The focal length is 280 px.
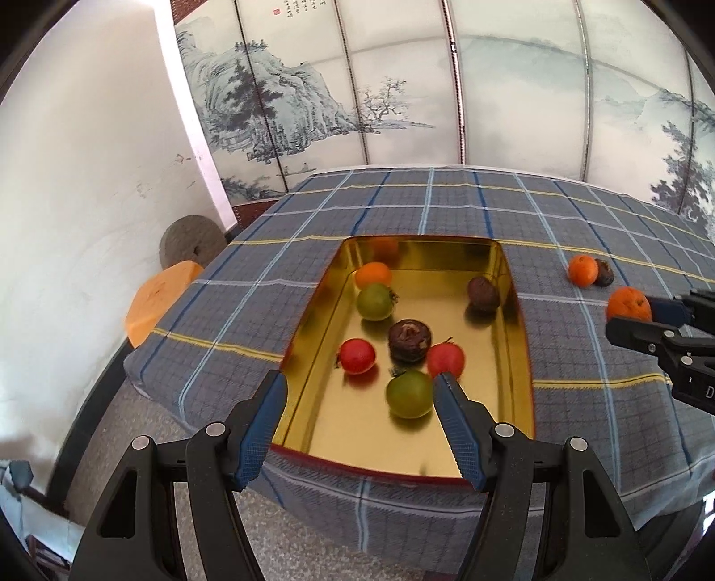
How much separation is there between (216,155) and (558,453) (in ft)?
6.037

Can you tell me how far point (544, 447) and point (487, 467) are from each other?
0.024 m

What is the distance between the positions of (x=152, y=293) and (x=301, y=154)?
3.185 ft

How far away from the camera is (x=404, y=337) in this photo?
0.724ft

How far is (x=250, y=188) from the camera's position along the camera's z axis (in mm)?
1474

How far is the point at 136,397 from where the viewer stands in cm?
96.4

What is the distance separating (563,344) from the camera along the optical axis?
20.8 cm

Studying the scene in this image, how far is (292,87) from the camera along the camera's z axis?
3.196ft

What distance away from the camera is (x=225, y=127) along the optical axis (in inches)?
46.77

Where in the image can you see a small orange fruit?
[373, 274]

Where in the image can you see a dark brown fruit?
[603,271]

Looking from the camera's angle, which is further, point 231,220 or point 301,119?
point 231,220

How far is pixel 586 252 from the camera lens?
0.954ft

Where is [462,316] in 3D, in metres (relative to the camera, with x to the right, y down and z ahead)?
(0.103, 0.014, 0.258)

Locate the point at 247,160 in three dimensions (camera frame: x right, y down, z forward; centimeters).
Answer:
(-63.4, -80.9, 133.0)

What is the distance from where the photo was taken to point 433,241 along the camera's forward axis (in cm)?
28.4

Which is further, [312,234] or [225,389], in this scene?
[312,234]

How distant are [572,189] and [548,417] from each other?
1.860ft

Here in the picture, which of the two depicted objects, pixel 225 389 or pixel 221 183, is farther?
pixel 221 183
